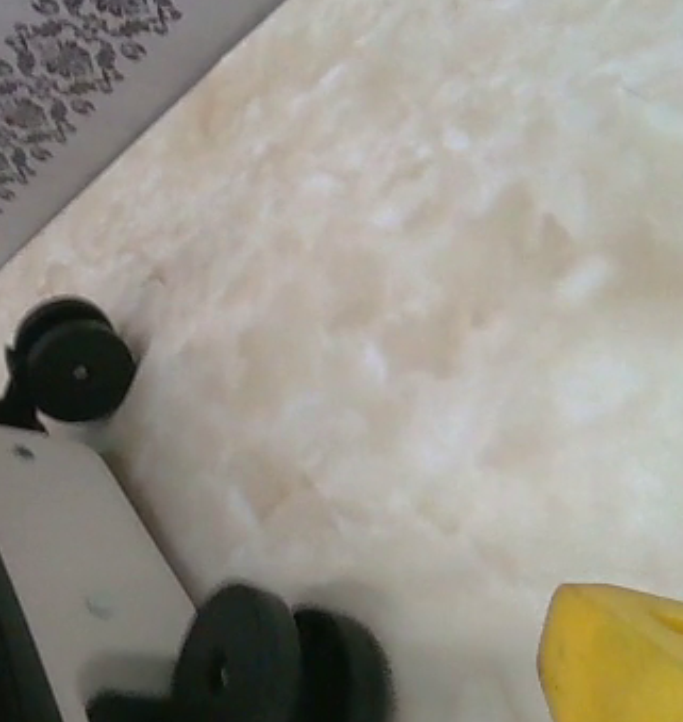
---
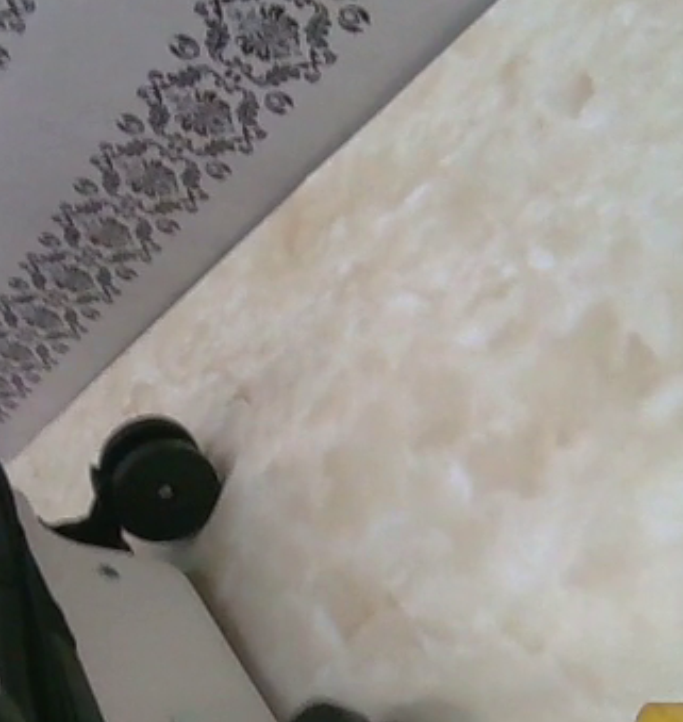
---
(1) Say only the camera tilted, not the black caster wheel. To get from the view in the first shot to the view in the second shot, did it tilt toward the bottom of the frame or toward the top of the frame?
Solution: toward the top of the frame
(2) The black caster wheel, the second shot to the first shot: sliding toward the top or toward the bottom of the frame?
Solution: toward the top
